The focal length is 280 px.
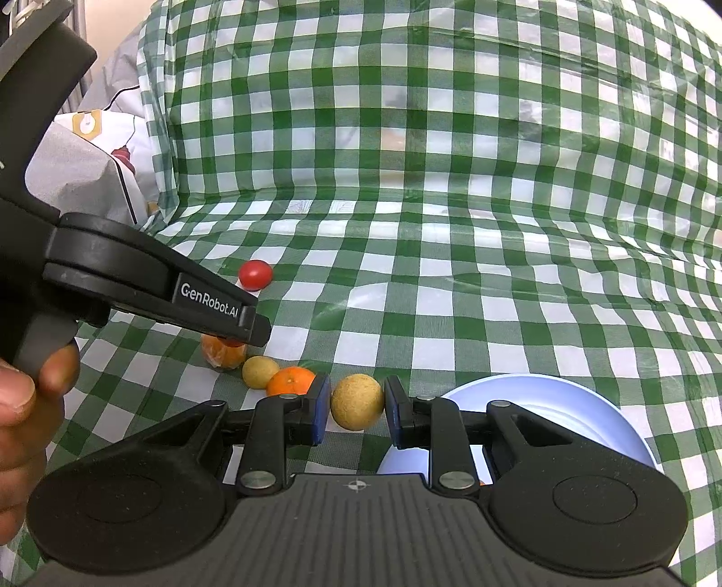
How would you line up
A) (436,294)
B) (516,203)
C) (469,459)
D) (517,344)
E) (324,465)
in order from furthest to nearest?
(516,203)
(436,294)
(517,344)
(324,465)
(469,459)

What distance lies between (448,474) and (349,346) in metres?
0.194

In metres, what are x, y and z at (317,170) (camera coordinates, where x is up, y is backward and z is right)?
(0.166, -0.377, -0.055)

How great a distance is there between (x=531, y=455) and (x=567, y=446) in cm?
1.1

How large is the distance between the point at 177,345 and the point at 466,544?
284mm

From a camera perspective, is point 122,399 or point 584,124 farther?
point 584,124

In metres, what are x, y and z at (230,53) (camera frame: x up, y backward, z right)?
(0.319, -0.292, -0.168)

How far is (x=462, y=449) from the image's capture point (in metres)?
0.071

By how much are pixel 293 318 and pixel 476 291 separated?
0.569ft

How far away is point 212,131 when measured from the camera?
14.07 inches

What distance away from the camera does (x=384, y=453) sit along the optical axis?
190 mm

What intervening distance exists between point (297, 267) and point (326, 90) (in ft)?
0.713

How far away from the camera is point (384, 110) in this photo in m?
0.324

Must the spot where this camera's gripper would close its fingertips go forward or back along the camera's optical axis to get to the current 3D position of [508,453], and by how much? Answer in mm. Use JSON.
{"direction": "back", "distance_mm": 59}

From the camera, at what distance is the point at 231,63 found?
0.986ft

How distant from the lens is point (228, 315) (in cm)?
13.0

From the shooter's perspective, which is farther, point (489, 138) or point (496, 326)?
point (489, 138)

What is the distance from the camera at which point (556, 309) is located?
10.42 inches

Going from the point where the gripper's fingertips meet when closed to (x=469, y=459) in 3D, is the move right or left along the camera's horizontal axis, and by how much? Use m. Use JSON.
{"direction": "right", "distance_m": 0.025}

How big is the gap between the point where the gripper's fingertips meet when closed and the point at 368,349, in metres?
0.122

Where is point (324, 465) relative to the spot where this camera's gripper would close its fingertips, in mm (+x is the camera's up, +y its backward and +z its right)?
(-70, -56, -25)

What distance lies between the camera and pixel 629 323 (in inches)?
9.52

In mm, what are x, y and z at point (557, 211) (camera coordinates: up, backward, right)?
(118, -348, 257)

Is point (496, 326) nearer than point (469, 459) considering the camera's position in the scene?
No

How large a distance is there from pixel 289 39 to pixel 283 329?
341 millimetres

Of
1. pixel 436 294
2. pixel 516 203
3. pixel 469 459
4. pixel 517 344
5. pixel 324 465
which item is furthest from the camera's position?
pixel 516 203

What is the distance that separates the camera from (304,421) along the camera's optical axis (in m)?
0.095
